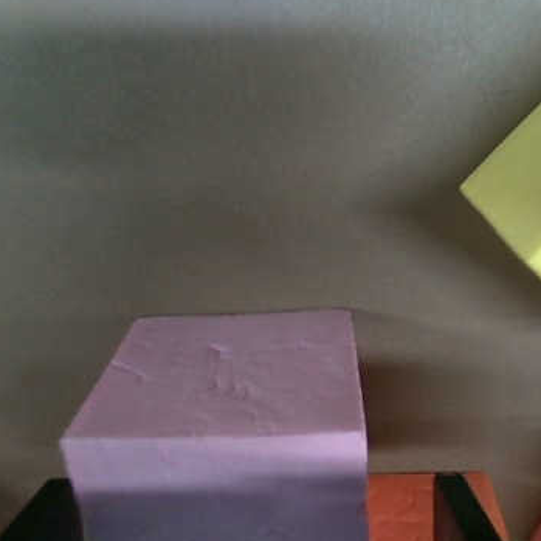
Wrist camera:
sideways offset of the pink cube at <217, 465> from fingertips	left 6 mm
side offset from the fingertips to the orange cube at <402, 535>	right 41 mm
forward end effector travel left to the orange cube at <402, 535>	5 mm
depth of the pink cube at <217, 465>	124 mm
